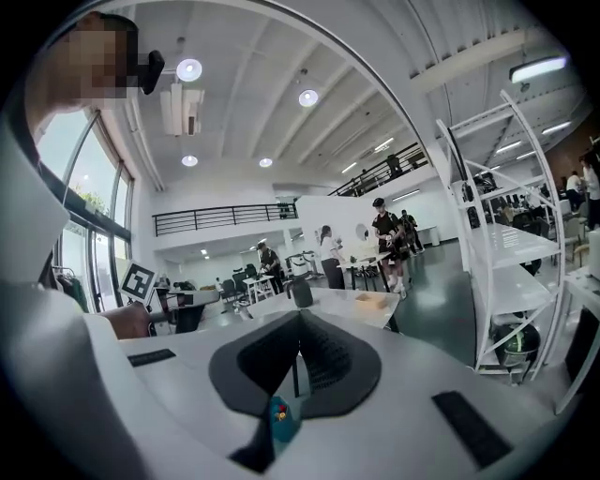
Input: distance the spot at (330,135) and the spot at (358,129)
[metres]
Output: I get 1.40 m.
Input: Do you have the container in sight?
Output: yes
